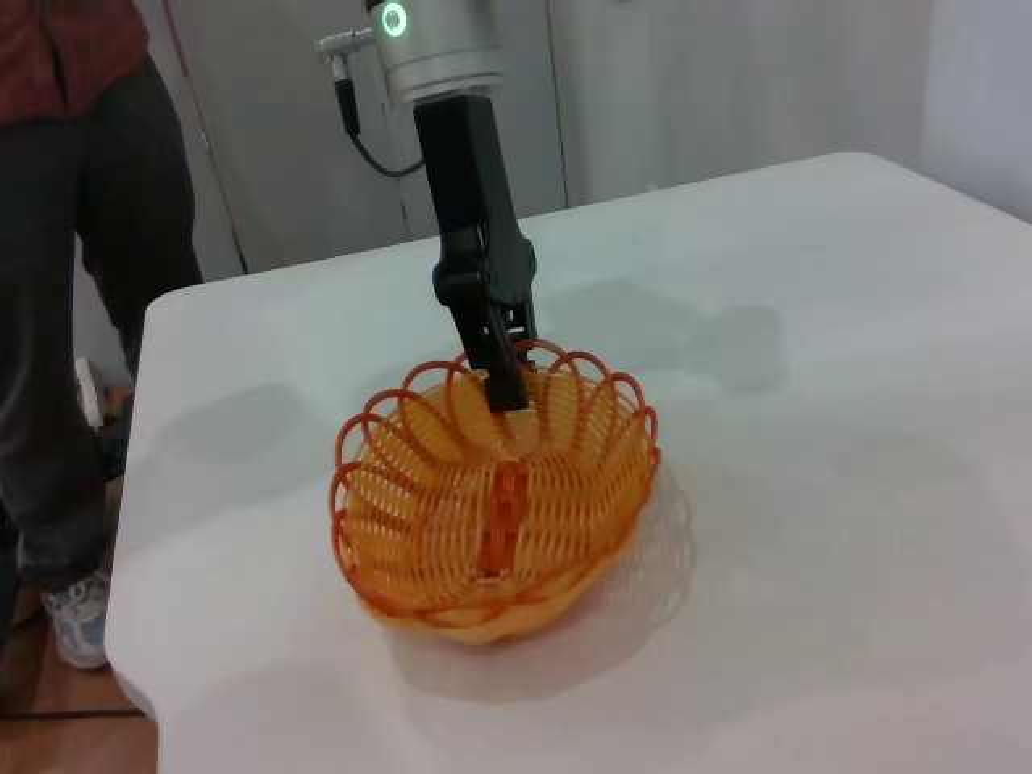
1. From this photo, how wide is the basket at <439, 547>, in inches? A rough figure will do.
It measures about 6 in.
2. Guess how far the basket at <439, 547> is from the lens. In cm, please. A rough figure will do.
42 cm or so.
